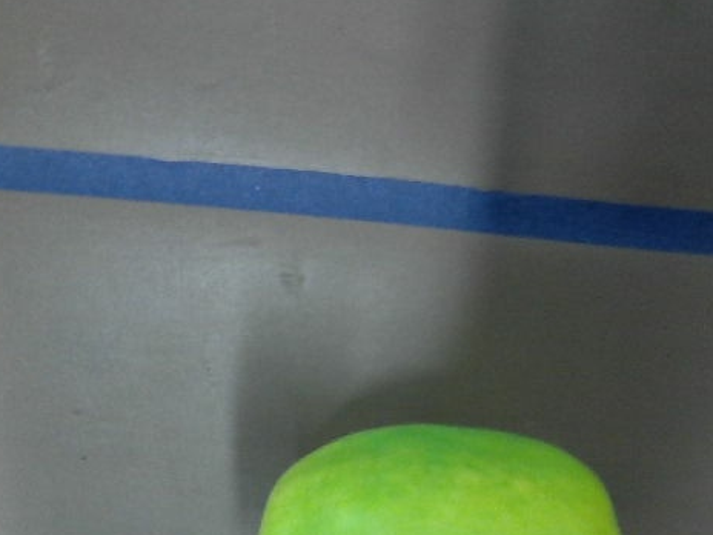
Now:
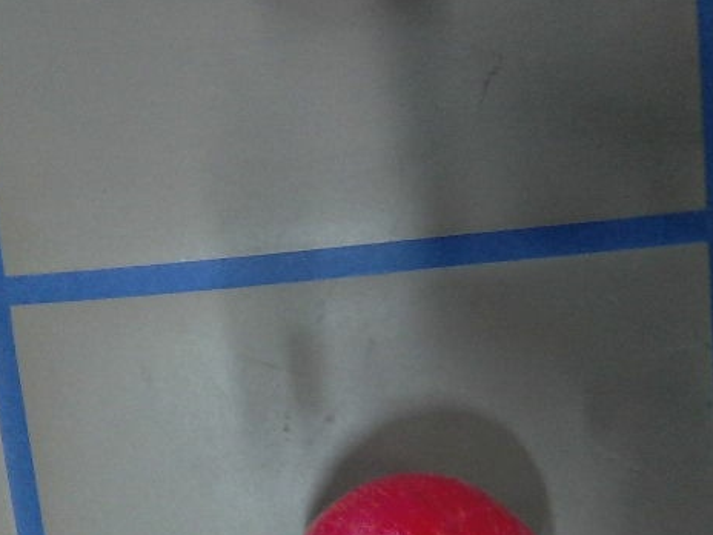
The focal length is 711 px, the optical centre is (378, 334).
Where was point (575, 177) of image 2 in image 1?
out of view
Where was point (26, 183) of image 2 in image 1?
out of view
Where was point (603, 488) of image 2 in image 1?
out of view
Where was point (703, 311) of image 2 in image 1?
out of view
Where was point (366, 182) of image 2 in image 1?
out of view
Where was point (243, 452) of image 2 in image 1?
out of view
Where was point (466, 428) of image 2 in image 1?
out of view
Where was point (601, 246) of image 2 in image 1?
out of view
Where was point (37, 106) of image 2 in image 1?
out of view
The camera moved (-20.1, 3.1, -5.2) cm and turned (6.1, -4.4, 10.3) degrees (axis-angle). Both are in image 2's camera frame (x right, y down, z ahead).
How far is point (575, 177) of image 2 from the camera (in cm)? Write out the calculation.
Same point in image 1: out of view, so can't triangulate
Depth by eye: about 22.3 cm
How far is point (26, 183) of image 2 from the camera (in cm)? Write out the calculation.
Same point in image 1: out of view, so can't triangulate
Depth by eye: about 23.2 cm
